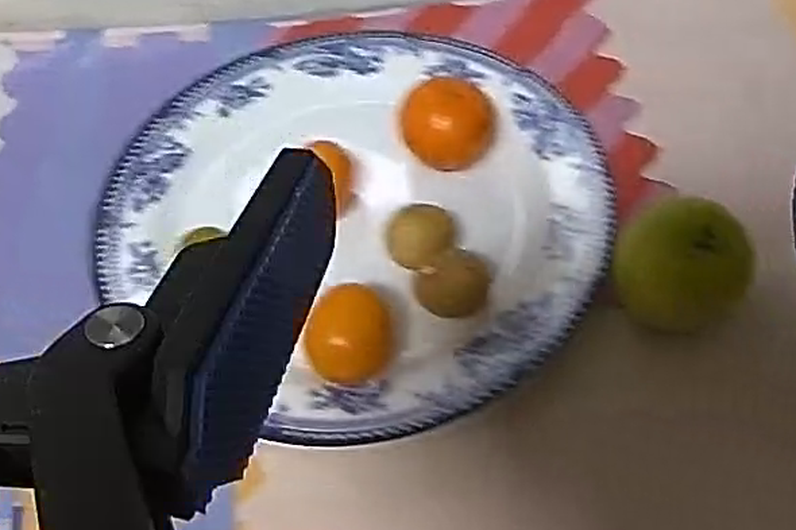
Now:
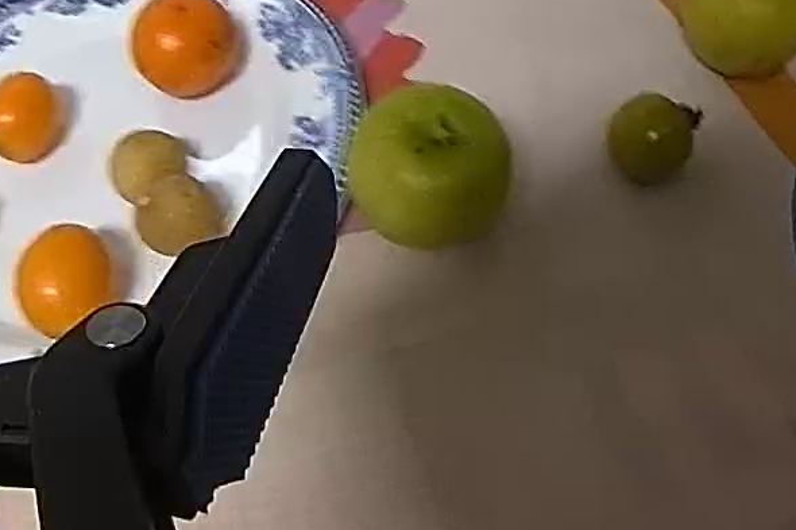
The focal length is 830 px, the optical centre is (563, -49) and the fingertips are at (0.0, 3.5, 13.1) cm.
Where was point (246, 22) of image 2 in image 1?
[499, 108]
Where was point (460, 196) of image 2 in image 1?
[709, 292]
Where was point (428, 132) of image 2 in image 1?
[694, 236]
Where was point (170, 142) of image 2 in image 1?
[446, 217]
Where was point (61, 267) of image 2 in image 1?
[346, 322]
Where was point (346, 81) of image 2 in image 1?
[600, 177]
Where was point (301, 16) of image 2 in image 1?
[554, 110]
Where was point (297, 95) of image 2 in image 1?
[555, 184]
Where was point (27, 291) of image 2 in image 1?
[315, 342]
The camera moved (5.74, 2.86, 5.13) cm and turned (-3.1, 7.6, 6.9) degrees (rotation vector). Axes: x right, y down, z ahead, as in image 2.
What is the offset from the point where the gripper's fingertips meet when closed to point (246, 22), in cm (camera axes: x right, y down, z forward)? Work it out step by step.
In image 1: (499, 108)
Lens distortion: too large to triangulate
Estimated depth ≈ 31.6 cm
Right of the camera ≈ -12.8 cm
Down from the camera ≈ 2.9 cm
From the fingertips = (right, down, depth) − fingertips = (-12.8, 2.9, 31.6) − (0.0, 3.5, 13.1) = (-12.8, -0.6, 18.5) cm
Would the fingertips close on that exact spot? no
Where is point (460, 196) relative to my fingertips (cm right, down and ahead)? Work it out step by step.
In image 1: (709, 292)
Lens distortion: too large to triangulate
Estimated depth ≈ 21.9 cm
Right of the camera ≈ -2.8 cm
Down from the camera ≈ 6.7 cm
From the fingertips = (right, down, depth) − fingertips = (-2.8, 6.7, 21.9) − (0.0, 3.5, 13.1) = (-2.8, 3.2, 8.8) cm
Would the fingertips close on that exact spot? no
